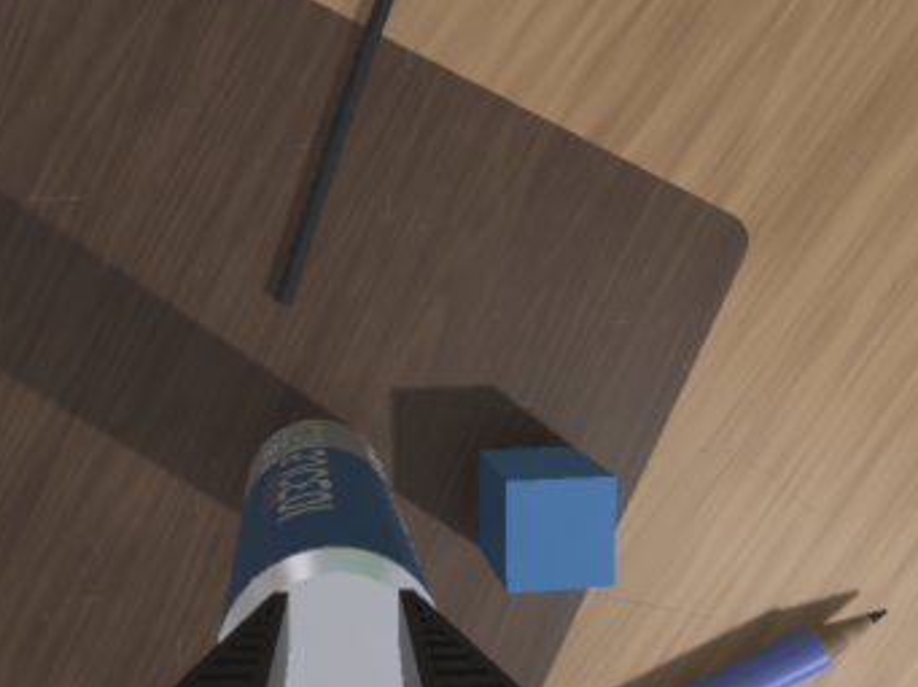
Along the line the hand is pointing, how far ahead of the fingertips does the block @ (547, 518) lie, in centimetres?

about 11.6 centimetres

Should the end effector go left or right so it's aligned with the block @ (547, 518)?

right

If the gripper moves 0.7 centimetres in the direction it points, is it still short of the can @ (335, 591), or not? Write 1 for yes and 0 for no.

1

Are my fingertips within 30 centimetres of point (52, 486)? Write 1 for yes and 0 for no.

1

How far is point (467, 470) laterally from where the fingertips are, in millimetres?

50 millimetres to the right

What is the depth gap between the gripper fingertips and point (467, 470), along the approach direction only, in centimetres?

about 15.6 centimetres

